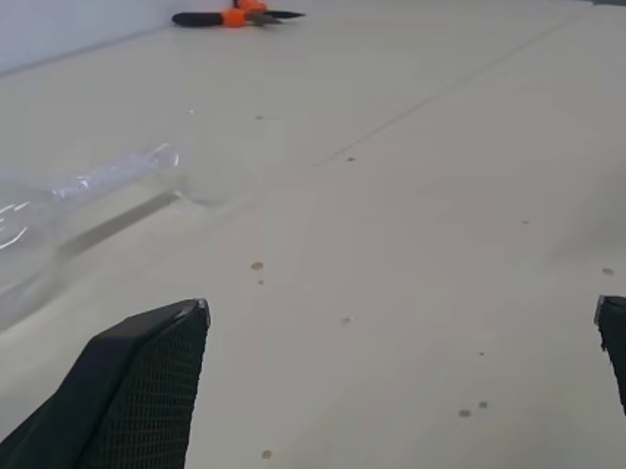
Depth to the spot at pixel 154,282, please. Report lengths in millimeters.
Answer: The spot at pixel 154,282 sits about 271 millimeters away.
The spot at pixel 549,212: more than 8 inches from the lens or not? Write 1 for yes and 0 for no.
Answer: 1
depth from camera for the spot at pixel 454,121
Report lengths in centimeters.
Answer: 40.3 centimeters or so.
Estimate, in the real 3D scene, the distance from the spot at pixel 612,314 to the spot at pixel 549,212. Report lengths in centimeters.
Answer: Straight line: 21.5 centimeters.
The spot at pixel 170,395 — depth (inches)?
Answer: It's 3.3 inches away.
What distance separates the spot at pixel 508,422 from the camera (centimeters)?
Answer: I'd say 18.2 centimeters.
